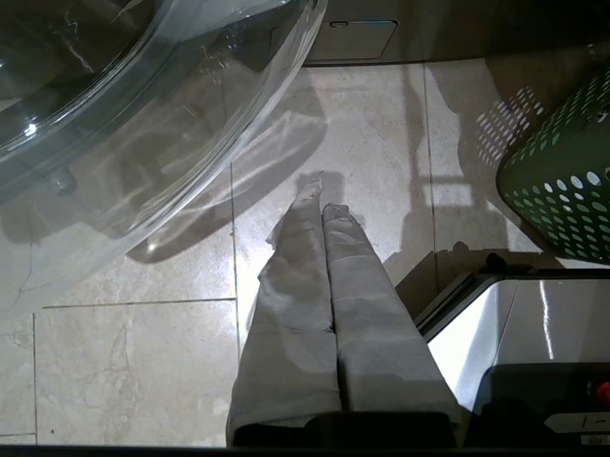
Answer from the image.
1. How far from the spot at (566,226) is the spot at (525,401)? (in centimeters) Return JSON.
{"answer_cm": 27.5}
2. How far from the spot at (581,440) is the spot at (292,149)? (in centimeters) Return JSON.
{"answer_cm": 52.7}
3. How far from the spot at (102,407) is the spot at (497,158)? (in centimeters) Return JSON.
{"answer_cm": 76.1}
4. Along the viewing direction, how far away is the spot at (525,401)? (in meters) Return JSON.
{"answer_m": 0.433}
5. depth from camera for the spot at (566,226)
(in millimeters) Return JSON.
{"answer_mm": 589}
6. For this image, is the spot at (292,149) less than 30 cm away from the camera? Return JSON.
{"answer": false}
